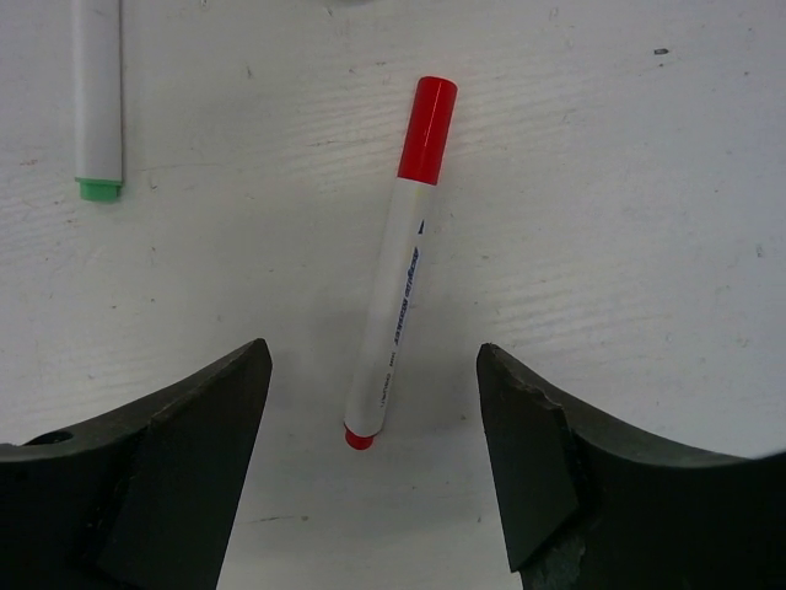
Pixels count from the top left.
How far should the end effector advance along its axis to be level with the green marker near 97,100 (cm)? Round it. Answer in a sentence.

The forward distance from the fingertips along the gripper's pointing direction to the green marker near 97,100 is 6 cm.

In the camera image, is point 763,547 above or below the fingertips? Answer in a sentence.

In the camera image, point 763,547 is below the fingertips.

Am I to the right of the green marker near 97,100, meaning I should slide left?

yes

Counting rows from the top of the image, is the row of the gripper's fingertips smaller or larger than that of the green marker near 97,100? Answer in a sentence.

The row number is larger for the gripper's fingertips.

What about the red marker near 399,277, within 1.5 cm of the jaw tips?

no

